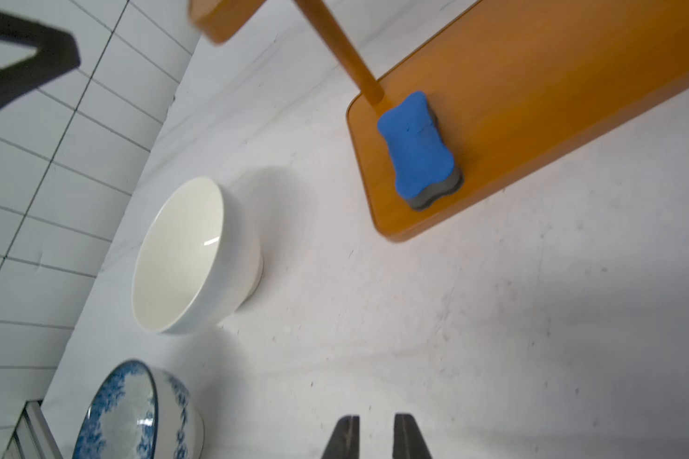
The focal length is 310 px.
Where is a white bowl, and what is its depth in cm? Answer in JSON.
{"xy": [174, 295], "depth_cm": 28.3}
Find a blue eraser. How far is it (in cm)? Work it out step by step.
Position in the image: (429, 176)
Edge pixels: (392, 162), (441, 140)
Apparent size = √((441 − 392)² + (162 − 140)²) = 54 px
Physical size ≈ 3.2 cm
Distance from the camera = focal length × physical size / apparent size = 310 × 3.2 / 54 = 18.4 cm
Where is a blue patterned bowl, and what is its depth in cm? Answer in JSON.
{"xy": [140, 442], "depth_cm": 26.9}
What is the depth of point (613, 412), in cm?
13.3
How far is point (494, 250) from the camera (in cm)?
18.0
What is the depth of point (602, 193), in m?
0.159
